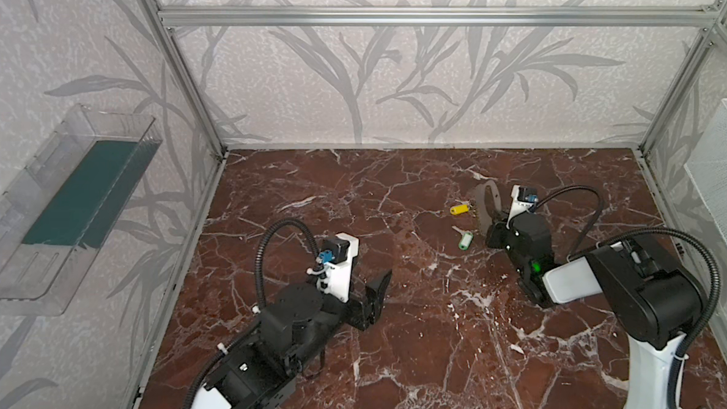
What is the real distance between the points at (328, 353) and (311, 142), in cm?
61.0
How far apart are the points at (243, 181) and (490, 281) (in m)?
0.669
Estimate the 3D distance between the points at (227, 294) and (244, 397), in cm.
48.6
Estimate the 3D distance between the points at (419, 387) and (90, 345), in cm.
59.2
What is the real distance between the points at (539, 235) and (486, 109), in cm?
49.7
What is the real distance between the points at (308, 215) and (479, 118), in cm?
51.8
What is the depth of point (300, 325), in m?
0.537
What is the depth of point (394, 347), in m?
0.890
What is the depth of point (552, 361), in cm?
87.5
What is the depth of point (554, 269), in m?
0.758
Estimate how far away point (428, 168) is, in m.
1.198
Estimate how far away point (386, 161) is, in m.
1.209
